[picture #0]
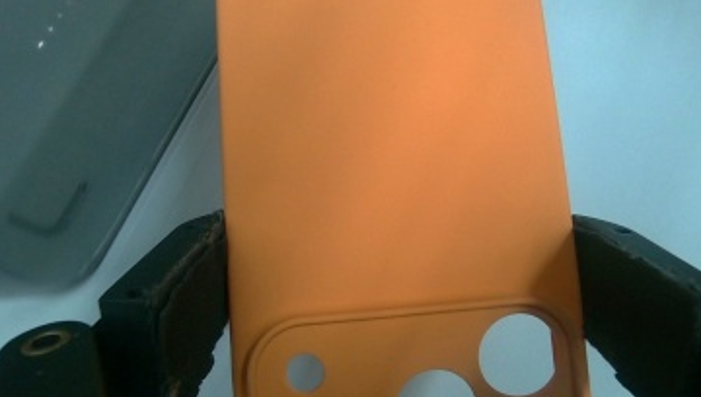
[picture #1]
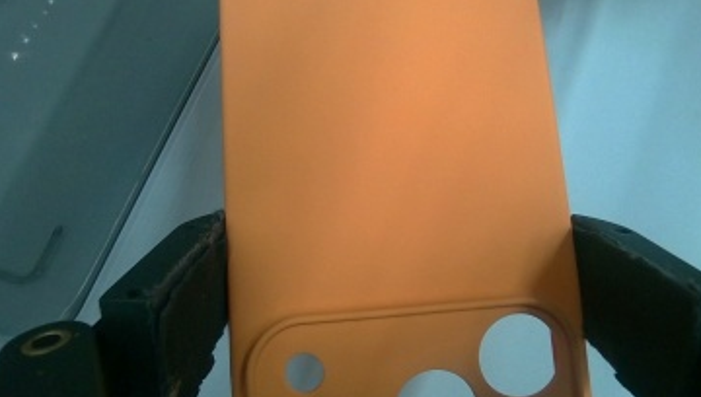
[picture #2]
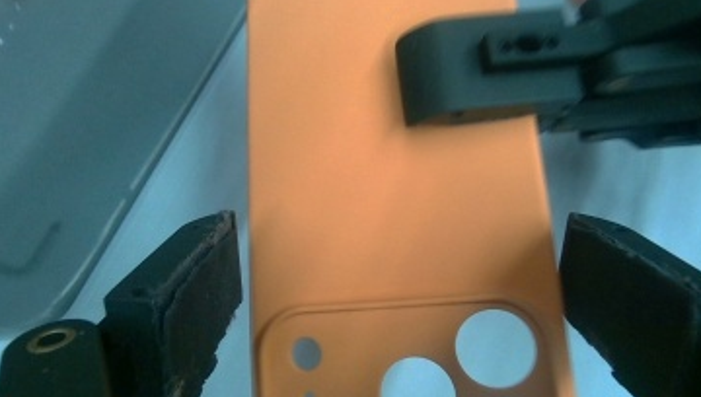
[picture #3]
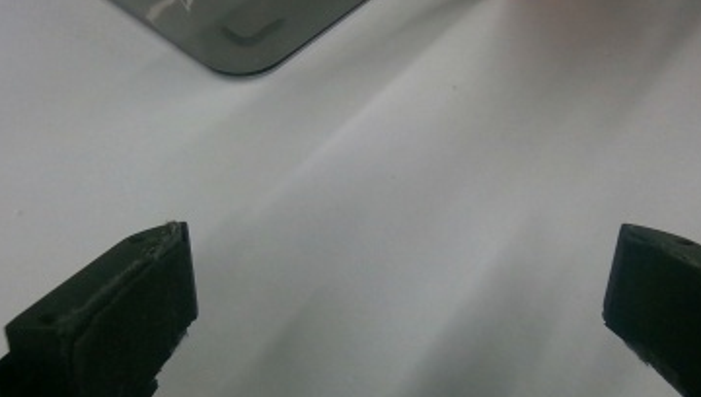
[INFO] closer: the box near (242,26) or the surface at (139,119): the surface at (139,119)
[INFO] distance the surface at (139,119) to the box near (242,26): 61mm
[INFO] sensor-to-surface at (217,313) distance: 123mm
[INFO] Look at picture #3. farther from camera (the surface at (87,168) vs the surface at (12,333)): the surface at (87,168)
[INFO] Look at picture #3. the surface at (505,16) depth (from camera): 191mm
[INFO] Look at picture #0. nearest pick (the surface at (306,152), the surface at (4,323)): the surface at (306,152)
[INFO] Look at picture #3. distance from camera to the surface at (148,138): 156mm
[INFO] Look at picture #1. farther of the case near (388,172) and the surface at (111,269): the surface at (111,269)
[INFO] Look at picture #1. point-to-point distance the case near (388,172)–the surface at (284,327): 36mm
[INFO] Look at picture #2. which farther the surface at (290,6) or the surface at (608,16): the surface at (290,6)
